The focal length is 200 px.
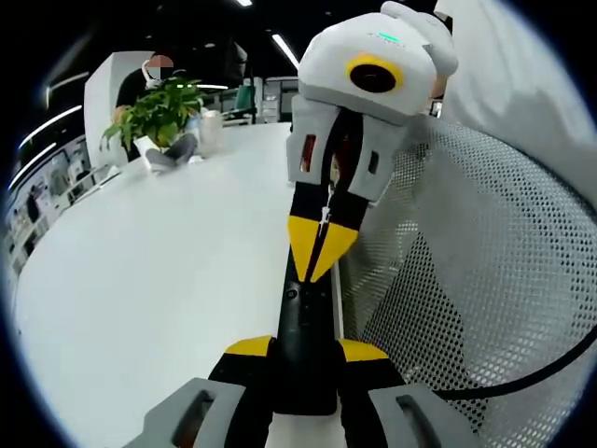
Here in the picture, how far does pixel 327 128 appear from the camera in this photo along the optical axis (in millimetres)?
114

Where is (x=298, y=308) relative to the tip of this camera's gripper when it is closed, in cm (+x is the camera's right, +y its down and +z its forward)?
(-0.5, -0.3, 1.0)

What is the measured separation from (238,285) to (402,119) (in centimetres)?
18.3

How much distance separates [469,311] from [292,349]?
0.13 metres

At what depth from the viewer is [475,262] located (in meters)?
0.11

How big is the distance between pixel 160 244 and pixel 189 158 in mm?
415

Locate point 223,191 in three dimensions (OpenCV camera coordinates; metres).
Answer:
(-0.147, -0.084, 0.310)

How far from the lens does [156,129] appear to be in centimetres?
38.7

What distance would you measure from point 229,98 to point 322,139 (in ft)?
20.63

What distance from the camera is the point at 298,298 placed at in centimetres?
14.0

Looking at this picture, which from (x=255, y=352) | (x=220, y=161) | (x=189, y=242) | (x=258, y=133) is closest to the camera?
(x=255, y=352)

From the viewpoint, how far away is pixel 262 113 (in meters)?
4.95

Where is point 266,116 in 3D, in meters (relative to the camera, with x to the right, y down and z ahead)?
(-1.301, -3.811, 5.090)

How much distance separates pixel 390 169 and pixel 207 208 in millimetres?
254

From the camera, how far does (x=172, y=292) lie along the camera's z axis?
0.492 ft

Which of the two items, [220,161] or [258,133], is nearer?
[220,161]

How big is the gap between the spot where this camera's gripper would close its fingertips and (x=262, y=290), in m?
0.05

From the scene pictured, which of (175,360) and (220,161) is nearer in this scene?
(175,360)

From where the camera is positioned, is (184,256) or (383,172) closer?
(383,172)

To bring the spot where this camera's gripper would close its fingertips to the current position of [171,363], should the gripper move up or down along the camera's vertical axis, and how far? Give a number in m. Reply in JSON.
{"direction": "down", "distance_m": 0.041}

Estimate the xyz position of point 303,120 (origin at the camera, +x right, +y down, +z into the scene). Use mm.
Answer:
(-3, -79, 113)

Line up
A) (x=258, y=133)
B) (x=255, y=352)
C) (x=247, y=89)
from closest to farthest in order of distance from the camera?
(x=255, y=352) → (x=258, y=133) → (x=247, y=89)

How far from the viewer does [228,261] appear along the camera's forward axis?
18.6cm

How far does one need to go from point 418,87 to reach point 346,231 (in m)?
0.11

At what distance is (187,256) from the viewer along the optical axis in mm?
188

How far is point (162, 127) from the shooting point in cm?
39.7

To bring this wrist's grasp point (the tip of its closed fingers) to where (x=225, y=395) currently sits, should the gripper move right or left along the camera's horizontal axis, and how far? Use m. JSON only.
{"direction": "left", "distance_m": 0.028}
